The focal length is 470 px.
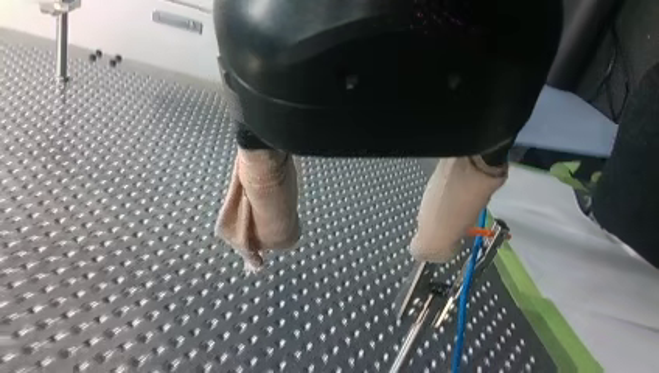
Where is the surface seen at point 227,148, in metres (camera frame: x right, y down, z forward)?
(-0.133, -0.066, 0.588)

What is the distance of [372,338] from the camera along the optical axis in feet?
1.212

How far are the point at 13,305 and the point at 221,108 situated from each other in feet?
1.481

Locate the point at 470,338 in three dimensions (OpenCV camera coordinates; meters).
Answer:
(0.116, 0.117, 0.405)

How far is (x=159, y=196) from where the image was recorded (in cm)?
45.1

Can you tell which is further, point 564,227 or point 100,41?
point 100,41

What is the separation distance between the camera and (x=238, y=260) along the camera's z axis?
15.87 inches

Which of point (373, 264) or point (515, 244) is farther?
point (515, 244)

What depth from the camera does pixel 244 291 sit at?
1.235 feet

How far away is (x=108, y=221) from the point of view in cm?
39.7

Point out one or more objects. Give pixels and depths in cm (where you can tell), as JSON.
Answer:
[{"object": "metal clip post", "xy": [431, 296], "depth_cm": 22.6}, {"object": "blue cable", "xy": [465, 299]}]

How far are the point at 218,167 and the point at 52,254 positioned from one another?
0.218m

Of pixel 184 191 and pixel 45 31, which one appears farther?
pixel 45 31

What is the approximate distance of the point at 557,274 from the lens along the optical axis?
1.835 ft

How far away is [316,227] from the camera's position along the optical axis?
485 mm

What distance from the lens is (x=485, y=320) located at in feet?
1.417

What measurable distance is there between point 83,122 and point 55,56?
0.218m

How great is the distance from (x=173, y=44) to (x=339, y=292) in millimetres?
889
